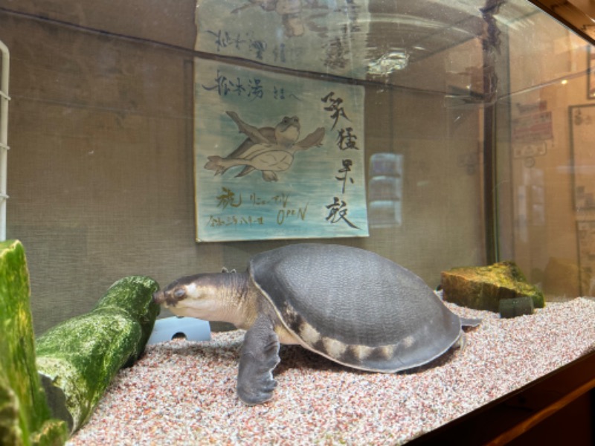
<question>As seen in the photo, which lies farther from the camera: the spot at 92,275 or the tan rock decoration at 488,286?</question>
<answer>The tan rock decoration at 488,286.</answer>
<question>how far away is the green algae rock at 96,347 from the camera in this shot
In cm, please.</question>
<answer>69.7 centimetres.</answer>
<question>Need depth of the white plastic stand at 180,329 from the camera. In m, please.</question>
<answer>0.977 metres.</answer>
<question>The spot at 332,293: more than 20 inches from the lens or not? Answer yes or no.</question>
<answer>Yes.</answer>
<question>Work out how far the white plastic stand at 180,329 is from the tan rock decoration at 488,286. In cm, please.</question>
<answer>71.9 centimetres.</answer>
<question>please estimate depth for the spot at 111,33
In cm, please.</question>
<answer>75.2 centimetres.</answer>
